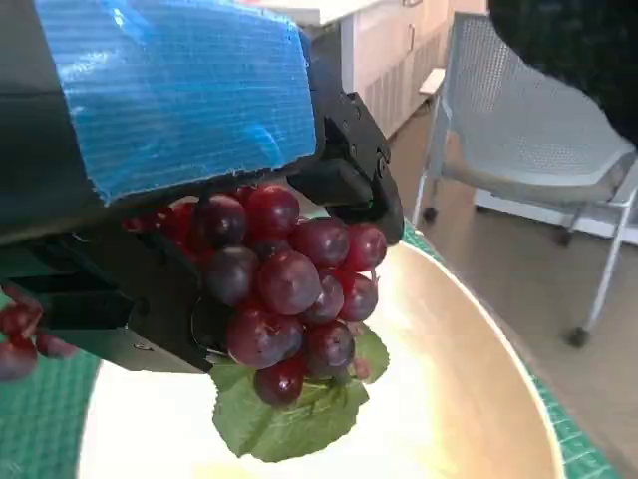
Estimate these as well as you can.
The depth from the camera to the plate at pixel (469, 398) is 9.7 inches.
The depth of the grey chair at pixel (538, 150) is 37.5 inches.
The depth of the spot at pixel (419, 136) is 94.3 inches.
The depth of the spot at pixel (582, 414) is 43.0 inches.
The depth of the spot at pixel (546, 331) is 51.7 inches.
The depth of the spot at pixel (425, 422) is 9.8 inches.
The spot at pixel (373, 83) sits 73.2 inches from the camera.
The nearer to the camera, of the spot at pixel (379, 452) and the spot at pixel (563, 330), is the spot at pixel (379, 452).
